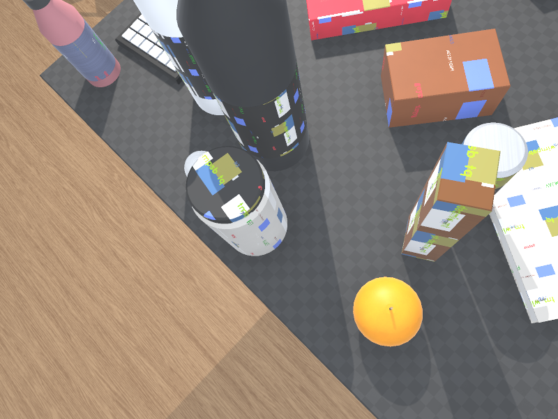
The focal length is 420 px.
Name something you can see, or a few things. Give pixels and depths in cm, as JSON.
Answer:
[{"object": "jar", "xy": [237, 200], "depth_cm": 36.4}, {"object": "box", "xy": [452, 200], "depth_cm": 29.3}]

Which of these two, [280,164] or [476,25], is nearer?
[280,164]

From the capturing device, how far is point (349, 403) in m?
1.268

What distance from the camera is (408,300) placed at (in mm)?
407

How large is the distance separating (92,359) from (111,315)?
0.513ft

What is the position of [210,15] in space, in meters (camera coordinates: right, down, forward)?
(-0.048, -0.138, 0.296)

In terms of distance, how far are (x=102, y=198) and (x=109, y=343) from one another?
53.9cm

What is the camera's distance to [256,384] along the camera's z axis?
52.11 inches

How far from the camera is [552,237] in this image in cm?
44.4

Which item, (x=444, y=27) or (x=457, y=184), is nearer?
(x=457, y=184)

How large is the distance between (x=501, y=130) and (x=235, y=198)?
241mm

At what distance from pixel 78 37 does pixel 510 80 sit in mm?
547

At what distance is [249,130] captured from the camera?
0.432 m

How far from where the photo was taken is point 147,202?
61.89 inches

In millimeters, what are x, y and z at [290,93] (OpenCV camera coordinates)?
(11, -111, 400)

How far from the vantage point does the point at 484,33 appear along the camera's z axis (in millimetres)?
477

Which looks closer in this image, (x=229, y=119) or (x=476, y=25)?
(x=229, y=119)

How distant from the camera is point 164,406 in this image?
4.411 feet
